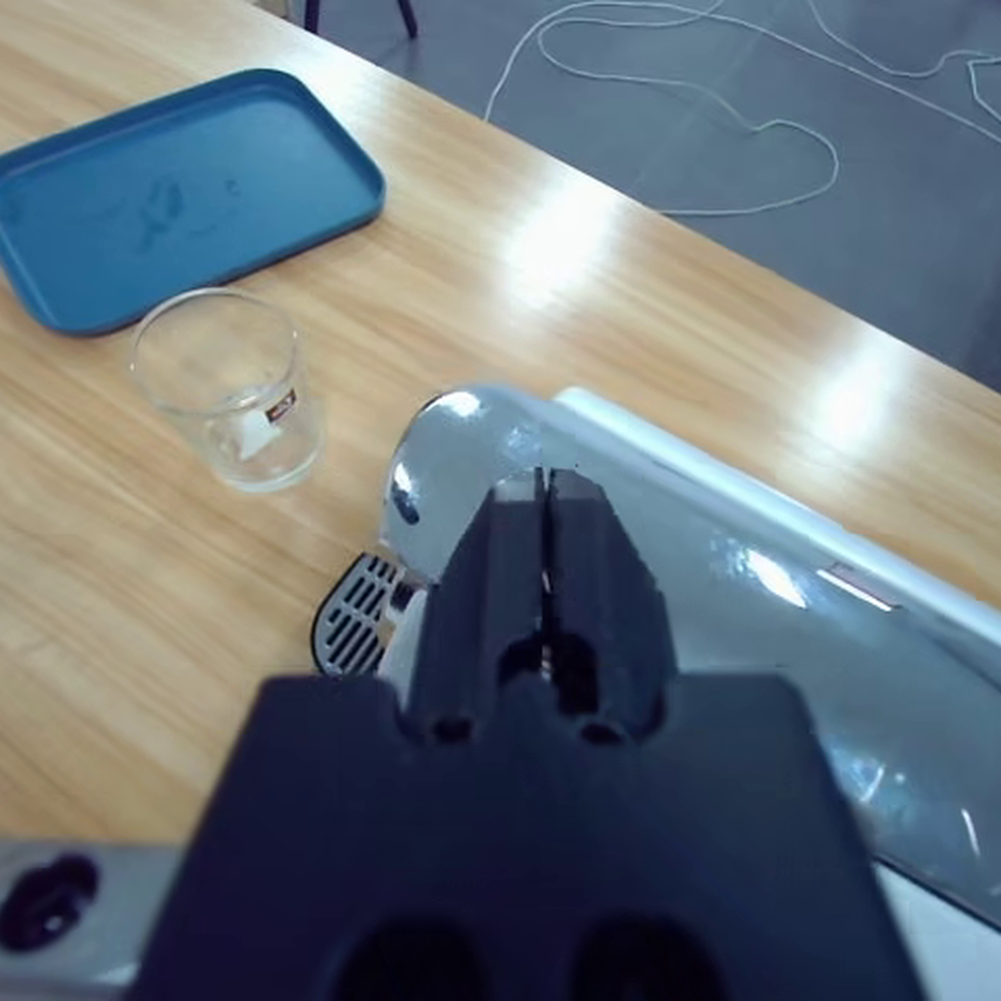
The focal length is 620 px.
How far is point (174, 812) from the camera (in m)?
0.28
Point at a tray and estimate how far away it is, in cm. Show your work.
Position in the image: (220, 178)
Endpoints: (0, 266), (338, 124)
Apparent span = √((338 - 0)² + (266 - 124)²) = 367 px
Actual span ≈ 24.2 cm
Distance from the camera = focal length × actual span / apparent span = 620 × 24.2 / 367 = 40.9 cm
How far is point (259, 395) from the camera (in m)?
0.27
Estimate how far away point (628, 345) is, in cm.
41.5
